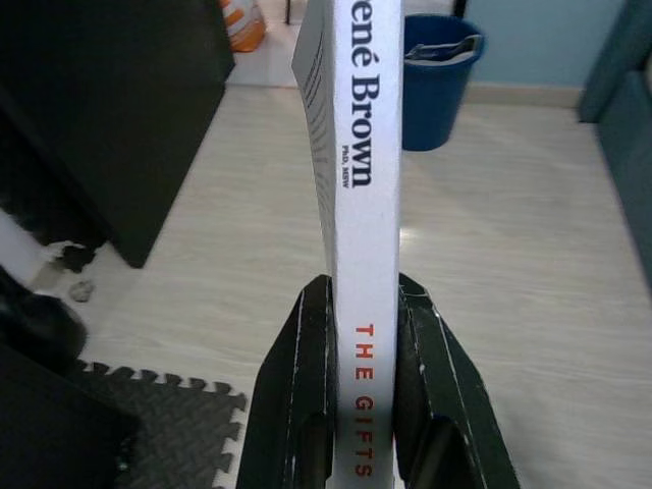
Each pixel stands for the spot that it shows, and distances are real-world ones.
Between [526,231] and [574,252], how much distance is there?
0.11m

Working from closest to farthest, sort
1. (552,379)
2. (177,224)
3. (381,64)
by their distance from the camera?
(381,64), (552,379), (177,224)

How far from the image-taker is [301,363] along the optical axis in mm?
69

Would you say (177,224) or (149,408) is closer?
(149,408)

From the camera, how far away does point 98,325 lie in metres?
0.92

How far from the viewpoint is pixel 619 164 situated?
1.02m

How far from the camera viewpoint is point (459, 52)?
1011 mm

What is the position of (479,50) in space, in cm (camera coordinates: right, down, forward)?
(35.1, -45.6, 99.3)

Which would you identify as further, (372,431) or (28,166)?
(28,166)

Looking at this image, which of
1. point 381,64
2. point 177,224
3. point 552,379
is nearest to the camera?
point 381,64

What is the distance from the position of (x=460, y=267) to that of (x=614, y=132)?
55.0 cm

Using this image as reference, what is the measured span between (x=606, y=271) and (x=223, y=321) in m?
0.83

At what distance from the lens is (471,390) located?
0.217 feet

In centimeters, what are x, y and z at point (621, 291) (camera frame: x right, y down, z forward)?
(60.6, 10.2, 87.4)

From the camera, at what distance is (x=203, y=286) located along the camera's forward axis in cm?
95.4

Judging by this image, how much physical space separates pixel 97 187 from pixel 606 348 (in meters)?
1.05

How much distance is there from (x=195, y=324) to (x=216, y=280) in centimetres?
11.3

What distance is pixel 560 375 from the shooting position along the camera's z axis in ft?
2.60

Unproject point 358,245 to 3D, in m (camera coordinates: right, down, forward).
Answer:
(0.004, 0.000, 0.070)

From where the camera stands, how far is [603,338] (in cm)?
82.4

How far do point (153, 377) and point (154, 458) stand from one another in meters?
0.15

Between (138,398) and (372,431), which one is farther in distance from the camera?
(138,398)

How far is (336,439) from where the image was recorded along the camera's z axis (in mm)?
79
